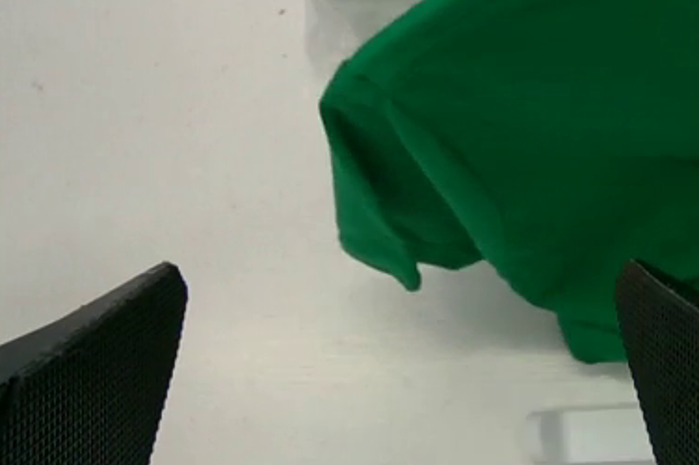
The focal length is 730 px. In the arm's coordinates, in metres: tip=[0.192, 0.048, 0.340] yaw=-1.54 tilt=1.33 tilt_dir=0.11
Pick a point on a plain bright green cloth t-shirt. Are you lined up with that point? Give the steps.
Plain bright green cloth t-shirt: at (675, 80)
Spot straight below the gripper: (586, 417)
Error right in the picture: about 0.067 m
Error up in the picture: about 0.111 m
Picture right, in the arm's axes = (cos(yaw), sin(yaw)) = (cos(-1.54), sin(-1.54)) = (0.031, -1.000)
Picture up, in the arm's axes = (-sin(yaw), cos(yaw)) = (1.000, 0.031)
Move = error right * picture right + error up * picture up = 0.067 * (0.031, -1.000) + 0.111 * (1.000, 0.031) = (0.113, -0.064) m
Goal = tip + move = (0.192, 0.048) + (0.113, -0.064) = (0.305, -0.016) m
Distance to move = sqrt(0.113^2 + (-0.064)^2) = 0.130 m
Lined up (within 0.02 m)? 0.130 >= 0.02, so no
